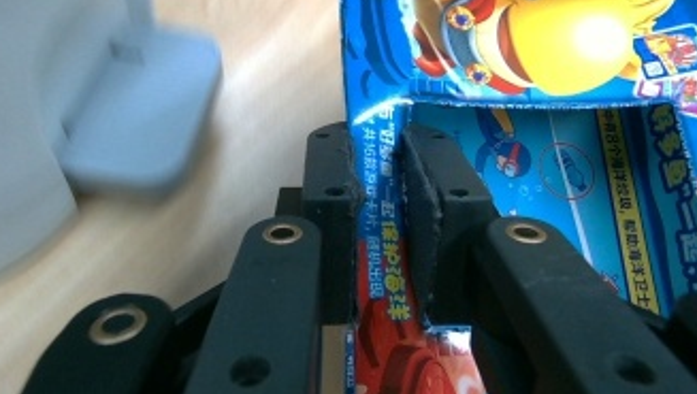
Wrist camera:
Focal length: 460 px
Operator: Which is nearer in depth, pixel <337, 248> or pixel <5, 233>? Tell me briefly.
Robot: Pixel <337, 248>, I think.
